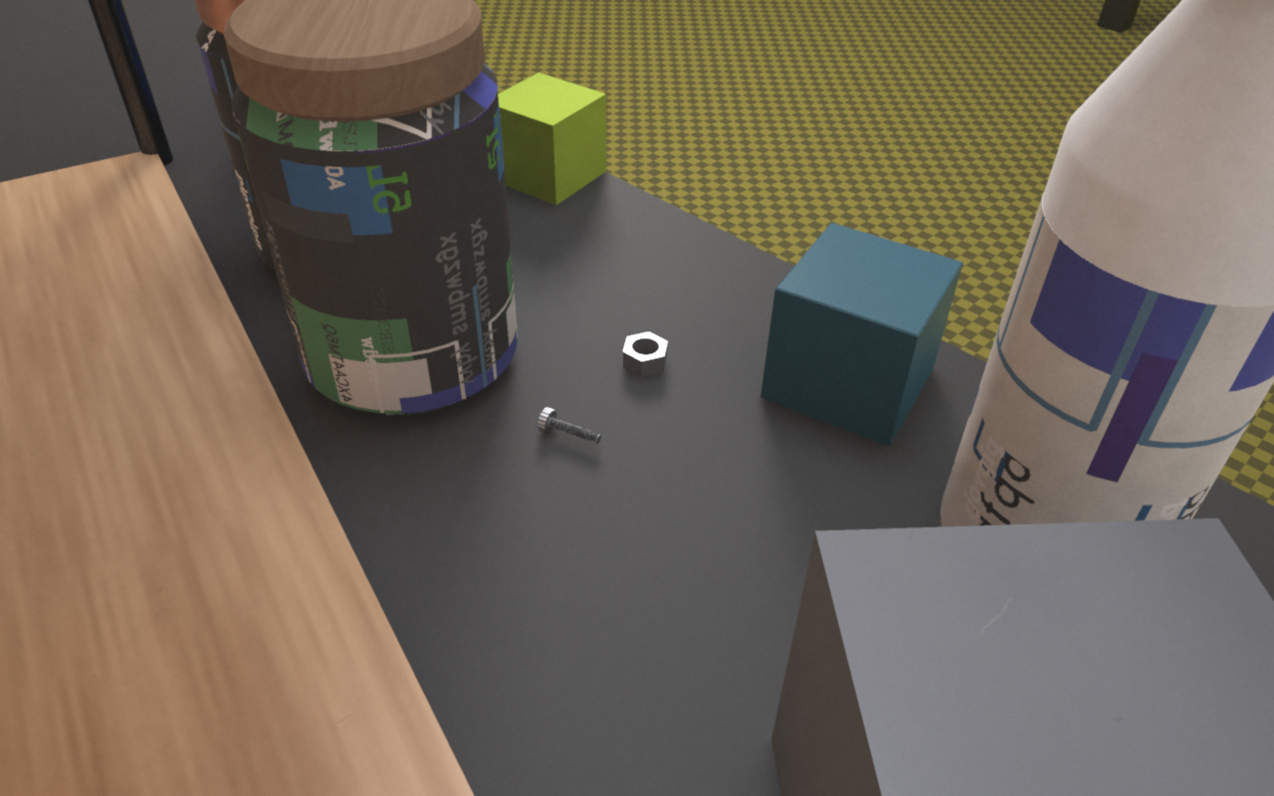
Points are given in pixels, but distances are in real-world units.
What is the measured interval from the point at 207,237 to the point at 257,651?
194mm

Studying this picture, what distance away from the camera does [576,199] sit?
385 mm

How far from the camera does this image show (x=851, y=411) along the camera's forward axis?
0.282 meters

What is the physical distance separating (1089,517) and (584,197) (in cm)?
23.3

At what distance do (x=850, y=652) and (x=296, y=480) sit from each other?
0.552ft

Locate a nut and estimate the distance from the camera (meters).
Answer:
(645, 347), 0.311 meters

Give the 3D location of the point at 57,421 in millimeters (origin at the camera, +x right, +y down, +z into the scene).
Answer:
(-165, 7, 277)

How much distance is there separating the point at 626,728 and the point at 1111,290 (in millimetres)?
135

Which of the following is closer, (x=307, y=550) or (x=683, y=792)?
(x=683, y=792)

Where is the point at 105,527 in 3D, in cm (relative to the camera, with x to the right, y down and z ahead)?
(-13.5, 3.3, 24.9)

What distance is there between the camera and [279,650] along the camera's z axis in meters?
0.222

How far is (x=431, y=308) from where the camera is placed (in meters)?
0.261

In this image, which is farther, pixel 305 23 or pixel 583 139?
pixel 583 139

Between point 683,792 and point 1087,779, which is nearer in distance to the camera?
point 1087,779

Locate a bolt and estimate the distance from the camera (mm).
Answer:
(551, 422), 282 mm

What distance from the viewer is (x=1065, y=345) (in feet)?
0.652

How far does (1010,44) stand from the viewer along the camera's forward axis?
7.745 feet

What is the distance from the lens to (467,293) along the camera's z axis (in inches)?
10.46

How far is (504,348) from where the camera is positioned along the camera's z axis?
293 mm
